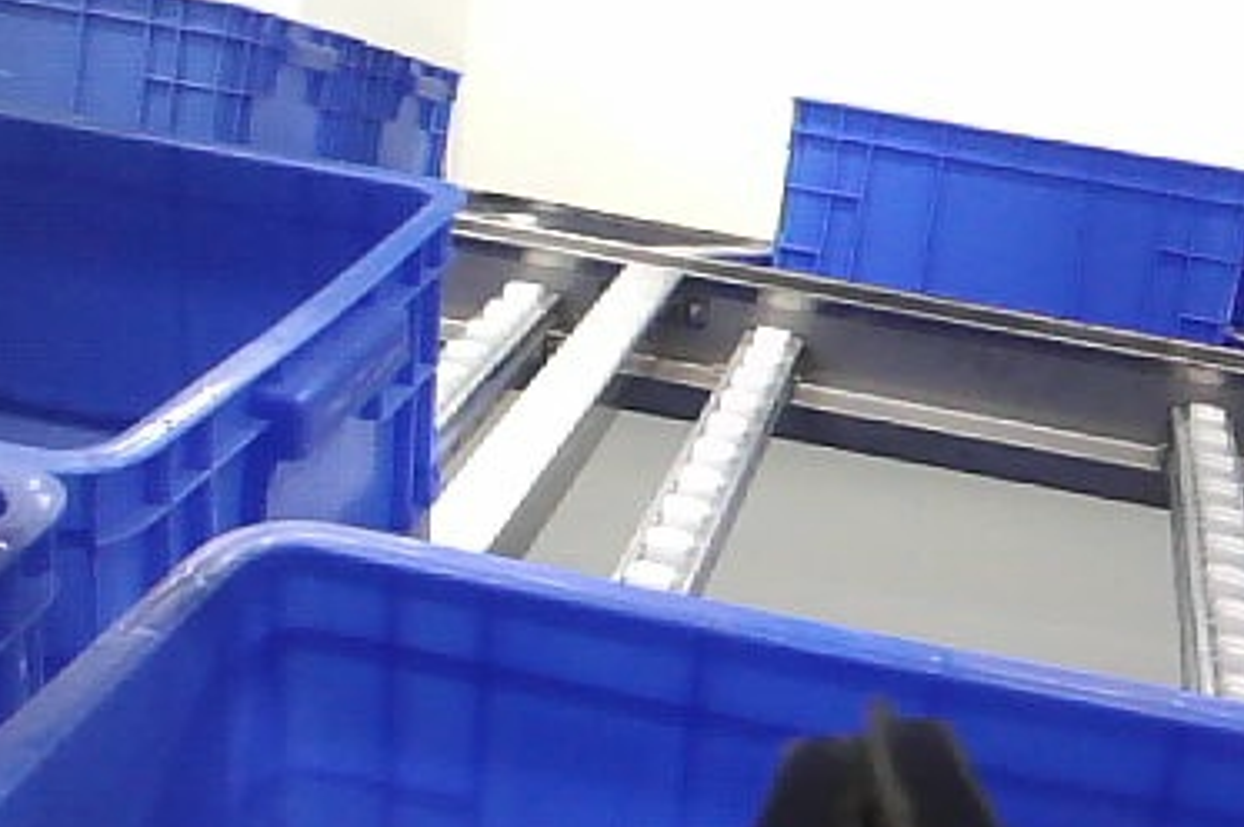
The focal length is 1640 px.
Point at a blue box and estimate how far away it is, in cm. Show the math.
Pixel: (932, 208)
Opposite edges: (787, 185), (1241, 259)
Apparent size = √((1241 - 787)² + (259 - 185)²) = 460 px
Real size ≈ 42.7 cm
Depth = focal length × real size / apparent size = 1640 × 42.7 / 460 = 152.2 cm
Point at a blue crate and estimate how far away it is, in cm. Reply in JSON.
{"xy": [191, 328], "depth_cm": 83.8}
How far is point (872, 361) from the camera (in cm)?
116.4
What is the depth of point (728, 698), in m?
0.483
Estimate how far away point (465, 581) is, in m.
0.482
